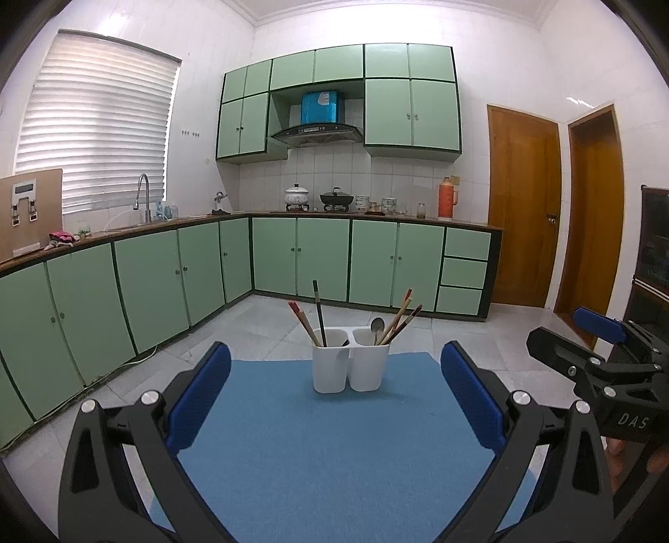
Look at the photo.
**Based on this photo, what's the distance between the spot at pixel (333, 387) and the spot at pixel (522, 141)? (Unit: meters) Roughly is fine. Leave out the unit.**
2.78

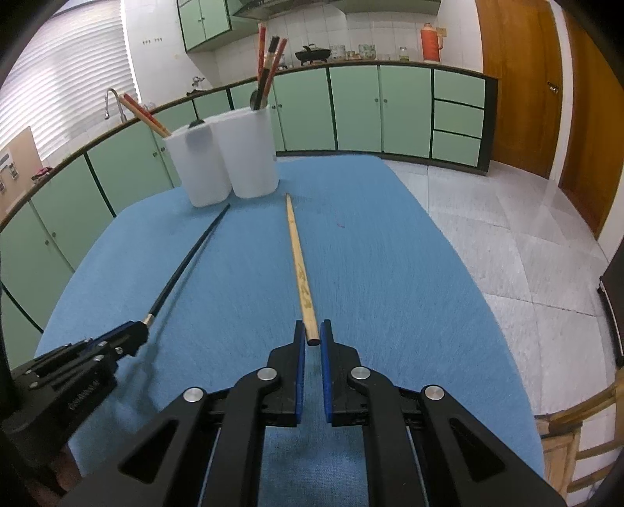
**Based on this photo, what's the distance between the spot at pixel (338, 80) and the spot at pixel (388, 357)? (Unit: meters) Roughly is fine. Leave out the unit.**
1.83

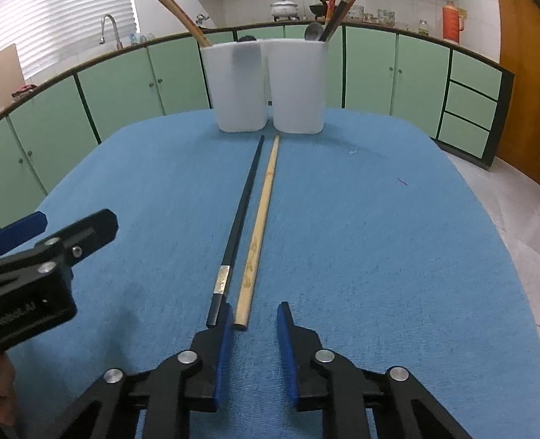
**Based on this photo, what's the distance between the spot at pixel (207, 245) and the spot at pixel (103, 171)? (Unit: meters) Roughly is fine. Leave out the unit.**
0.24

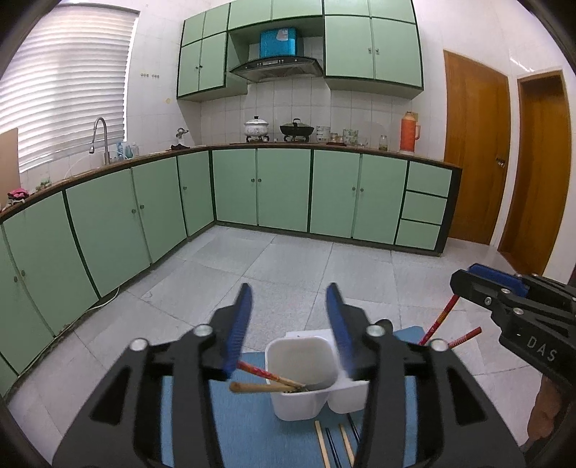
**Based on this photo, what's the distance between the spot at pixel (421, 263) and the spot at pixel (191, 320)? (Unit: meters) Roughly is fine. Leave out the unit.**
1.67

